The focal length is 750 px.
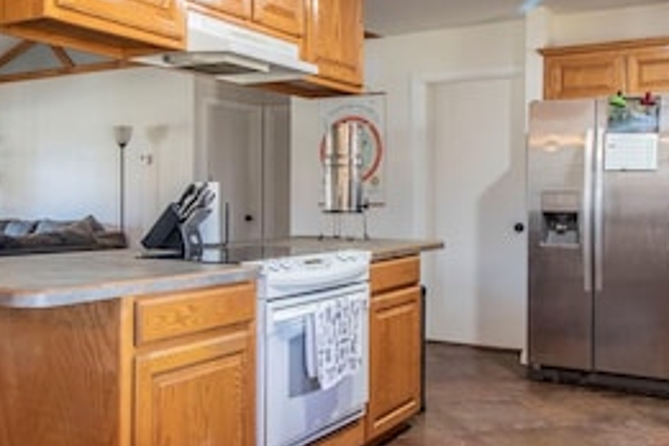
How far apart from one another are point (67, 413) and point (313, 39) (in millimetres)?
1990

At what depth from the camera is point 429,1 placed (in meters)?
4.68

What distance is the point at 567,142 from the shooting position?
4.39 metres

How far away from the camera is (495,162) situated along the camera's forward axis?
536cm

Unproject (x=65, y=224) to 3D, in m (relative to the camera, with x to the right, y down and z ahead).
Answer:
(-2.59, 0.01, 7.09)

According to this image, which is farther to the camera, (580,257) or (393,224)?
(393,224)

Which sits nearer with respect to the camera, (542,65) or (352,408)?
(352,408)

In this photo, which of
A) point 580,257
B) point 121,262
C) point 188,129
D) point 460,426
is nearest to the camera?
point 121,262

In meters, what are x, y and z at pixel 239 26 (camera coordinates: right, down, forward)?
(-0.37, -0.76, 2.86)

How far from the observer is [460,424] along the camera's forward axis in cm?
373

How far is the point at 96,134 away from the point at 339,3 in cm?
481

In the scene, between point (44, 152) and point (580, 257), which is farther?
point (44, 152)

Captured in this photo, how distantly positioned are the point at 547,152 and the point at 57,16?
3.11 metres

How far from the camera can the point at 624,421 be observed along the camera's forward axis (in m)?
3.79

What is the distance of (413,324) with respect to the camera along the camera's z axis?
368cm

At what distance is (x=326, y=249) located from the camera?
3185mm

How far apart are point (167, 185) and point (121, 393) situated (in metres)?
5.44

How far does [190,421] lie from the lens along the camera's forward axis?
2212 millimetres

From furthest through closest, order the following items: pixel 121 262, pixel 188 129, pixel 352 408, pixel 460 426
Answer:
pixel 188 129, pixel 460 426, pixel 352 408, pixel 121 262

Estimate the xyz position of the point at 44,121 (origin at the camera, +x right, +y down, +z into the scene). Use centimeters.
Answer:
(-316, -110, 803)

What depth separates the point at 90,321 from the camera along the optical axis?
2.00 m

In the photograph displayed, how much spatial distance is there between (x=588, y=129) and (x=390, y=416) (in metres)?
2.06

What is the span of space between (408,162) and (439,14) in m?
1.11
